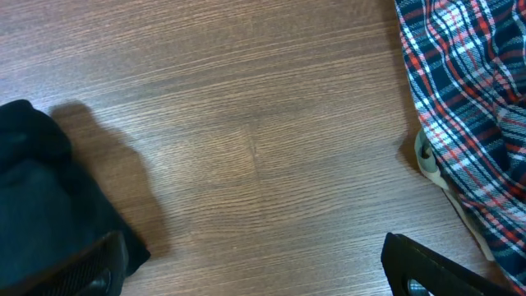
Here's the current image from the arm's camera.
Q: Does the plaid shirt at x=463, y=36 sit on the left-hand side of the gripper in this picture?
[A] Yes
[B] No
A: B
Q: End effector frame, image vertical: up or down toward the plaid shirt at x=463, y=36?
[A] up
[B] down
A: A
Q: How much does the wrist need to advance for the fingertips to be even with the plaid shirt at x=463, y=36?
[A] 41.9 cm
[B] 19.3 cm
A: B
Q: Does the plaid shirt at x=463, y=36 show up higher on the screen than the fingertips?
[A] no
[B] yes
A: B
